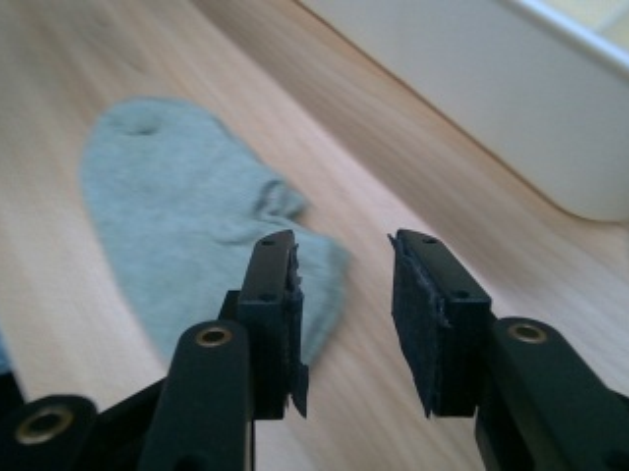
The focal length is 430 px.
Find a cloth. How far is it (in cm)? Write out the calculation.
Pixel: (187, 201)
Opposite edges: (128, 297), (282, 178)
Size in the image = √((282 − 128)² + (297 − 178)²) = 195 px
Physical size ≈ 8.4 cm
Distance = focal length × physical size / size in the image = 430 × 8.4 / 195 = 18.5 cm
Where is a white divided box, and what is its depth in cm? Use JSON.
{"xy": [580, 83], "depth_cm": 12.1}
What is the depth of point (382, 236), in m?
0.181
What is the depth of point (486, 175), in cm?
18.4
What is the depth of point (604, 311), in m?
0.157
